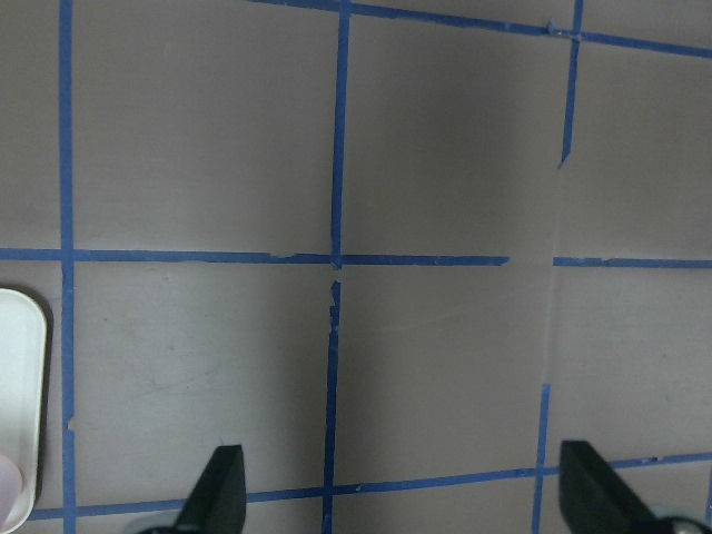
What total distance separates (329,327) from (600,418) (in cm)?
33.5

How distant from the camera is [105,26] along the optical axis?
44.3cm

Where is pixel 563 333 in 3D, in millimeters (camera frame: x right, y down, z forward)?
(226, 71, 570)

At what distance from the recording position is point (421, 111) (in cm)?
51.0

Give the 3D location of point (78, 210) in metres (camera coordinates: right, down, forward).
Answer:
(-0.247, -0.051, 0.454)

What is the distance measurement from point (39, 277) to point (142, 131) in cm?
15.7

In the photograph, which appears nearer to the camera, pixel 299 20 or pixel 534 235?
pixel 299 20

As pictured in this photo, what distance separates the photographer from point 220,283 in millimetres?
486

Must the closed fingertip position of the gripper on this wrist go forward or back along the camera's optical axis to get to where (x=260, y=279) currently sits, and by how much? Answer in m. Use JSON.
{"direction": "forward", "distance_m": 0.333}

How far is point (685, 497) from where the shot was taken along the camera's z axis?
2.069ft

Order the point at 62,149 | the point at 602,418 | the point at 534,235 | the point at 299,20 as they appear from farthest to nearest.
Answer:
the point at 602,418
the point at 534,235
the point at 299,20
the point at 62,149

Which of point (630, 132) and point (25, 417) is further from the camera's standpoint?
point (630, 132)

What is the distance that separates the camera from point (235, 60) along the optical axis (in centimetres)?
46.8

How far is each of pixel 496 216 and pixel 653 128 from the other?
0.208 metres

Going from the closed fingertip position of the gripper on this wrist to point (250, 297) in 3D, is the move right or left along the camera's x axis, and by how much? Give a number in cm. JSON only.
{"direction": "left", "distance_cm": 11.6}

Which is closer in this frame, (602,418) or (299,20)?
(299,20)

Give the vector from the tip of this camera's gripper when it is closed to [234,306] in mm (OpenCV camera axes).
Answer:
(-131, -22, 330)

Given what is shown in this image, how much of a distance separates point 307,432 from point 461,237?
25.2 centimetres

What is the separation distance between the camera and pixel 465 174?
20.70 inches

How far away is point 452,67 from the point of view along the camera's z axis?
512 mm

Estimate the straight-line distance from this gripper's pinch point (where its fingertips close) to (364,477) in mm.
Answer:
409

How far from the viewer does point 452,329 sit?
1.773 feet

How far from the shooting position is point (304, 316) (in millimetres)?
506

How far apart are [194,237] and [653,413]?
553 mm

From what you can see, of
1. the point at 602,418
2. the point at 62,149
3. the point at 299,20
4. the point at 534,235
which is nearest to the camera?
the point at 62,149

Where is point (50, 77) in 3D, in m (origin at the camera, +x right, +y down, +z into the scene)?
(-0.263, -0.163, 0.438)

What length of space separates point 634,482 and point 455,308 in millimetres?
319
